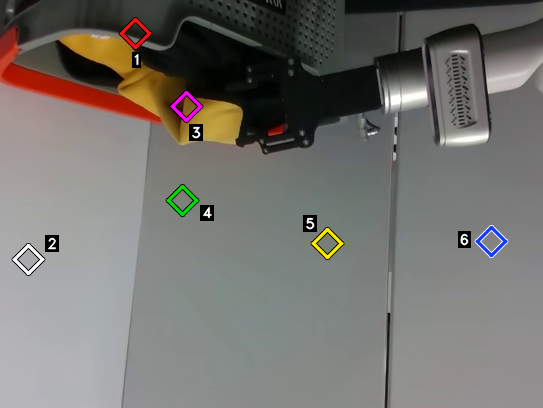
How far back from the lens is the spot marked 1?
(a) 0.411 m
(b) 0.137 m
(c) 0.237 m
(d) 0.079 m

a

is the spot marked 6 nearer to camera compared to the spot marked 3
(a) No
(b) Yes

a

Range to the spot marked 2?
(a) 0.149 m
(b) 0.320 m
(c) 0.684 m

c

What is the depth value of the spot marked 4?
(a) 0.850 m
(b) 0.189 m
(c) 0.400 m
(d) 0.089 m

a

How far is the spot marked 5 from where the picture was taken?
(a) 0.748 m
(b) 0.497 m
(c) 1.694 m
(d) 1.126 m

a

